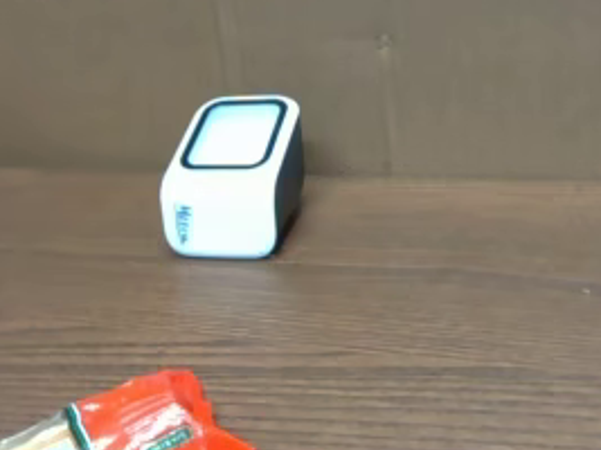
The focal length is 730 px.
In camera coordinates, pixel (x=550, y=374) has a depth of 38.9 centimetres.
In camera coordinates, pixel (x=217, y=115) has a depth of 58.9 centimetres.
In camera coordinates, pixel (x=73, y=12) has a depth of 70.6 centimetres.
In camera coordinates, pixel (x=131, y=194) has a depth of 68.9 centimetres.
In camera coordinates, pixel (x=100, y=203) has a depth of 68.1 centimetres.
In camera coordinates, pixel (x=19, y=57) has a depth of 75.5 centimetres.
